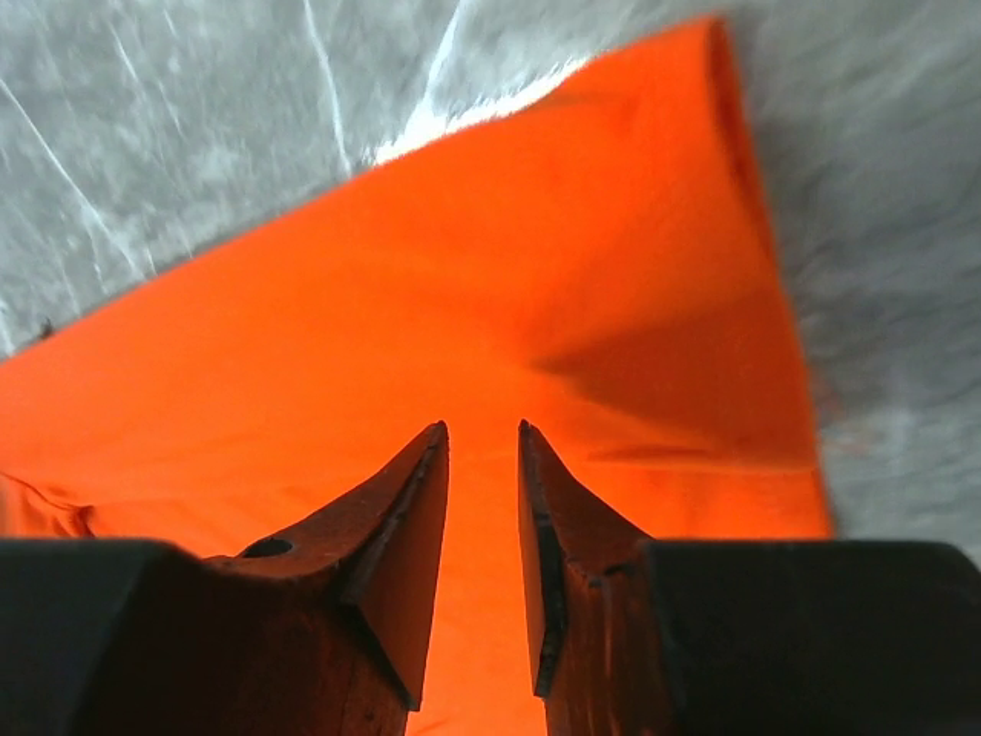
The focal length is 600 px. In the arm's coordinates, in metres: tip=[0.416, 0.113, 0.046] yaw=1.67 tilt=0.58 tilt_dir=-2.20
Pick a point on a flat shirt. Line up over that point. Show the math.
Flat shirt: pixel (460, 261)
Going straight down, the gripper lands at: (529, 386)
Offset right in the image ≈ -0.021 m
Offset up in the image ≈ 0.034 m
Image right, in the arm's axes = (cos(yaw), sin(yaw)) = (cos(1.67), sin(1.67)) = (-0.099, 0.995)
Image up, in the arm's axes = (-sin(yaw), cos(yaw)) = (-0.995, -0.099)
Move = offset right · image right + offset up · image up = -0.021 · (-0.099, 0.995) + 0.034 · (-0.995, -0.099) = (-0.032, -0.024) m
Goal = tip + move = (0.416, 0.113) + (-0.032, -0.024) = (0.384, 0.089) m
Length of the move = √((-0.032)² + (-0.024)²) = 0.040 m
Lined up already (within 0.02 m)? 0.040 ≥ 0.02, so no
